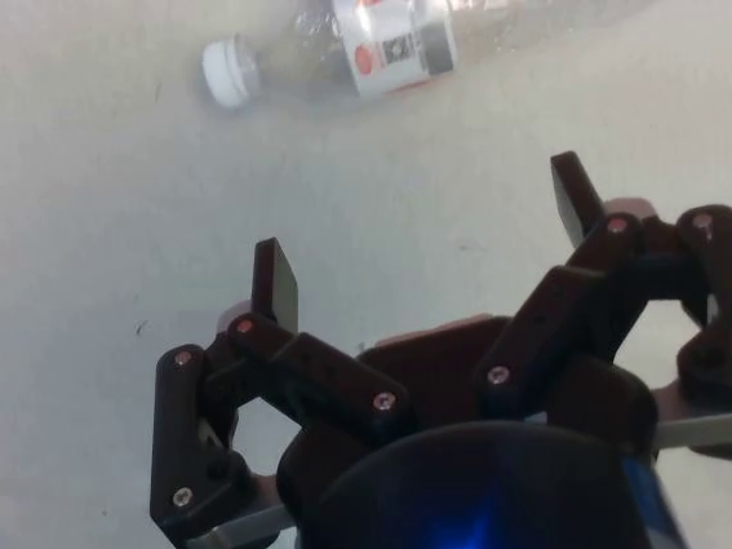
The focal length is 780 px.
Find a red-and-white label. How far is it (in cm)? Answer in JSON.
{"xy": [400, 44], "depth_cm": 35.8}
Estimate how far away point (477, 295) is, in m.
0.526
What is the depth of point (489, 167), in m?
0.467
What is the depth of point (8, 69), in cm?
43.2
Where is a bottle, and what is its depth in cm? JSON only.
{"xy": [342, 48], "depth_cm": 36.4}
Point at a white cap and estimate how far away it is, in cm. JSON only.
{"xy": [231, 74], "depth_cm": 38.7}
